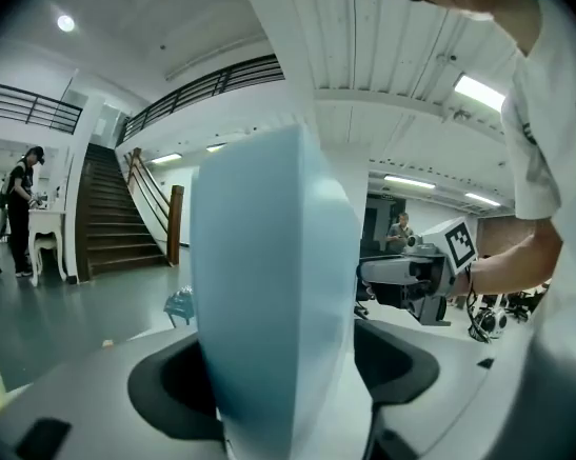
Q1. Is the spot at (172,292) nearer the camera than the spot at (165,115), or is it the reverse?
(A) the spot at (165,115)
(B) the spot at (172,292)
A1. (B) the spot at (172,292)

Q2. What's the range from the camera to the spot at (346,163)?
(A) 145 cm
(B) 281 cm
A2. (B) 281 cm

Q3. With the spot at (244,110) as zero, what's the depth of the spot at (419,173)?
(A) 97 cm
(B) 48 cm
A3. (A) 97 cm

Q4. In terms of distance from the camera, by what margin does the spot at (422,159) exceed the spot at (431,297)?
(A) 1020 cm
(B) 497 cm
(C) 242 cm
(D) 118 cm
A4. (C) 242 cm

